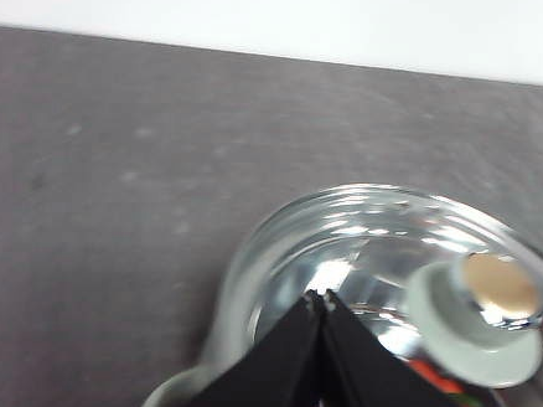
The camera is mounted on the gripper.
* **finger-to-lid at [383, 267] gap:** 26 centimetres.
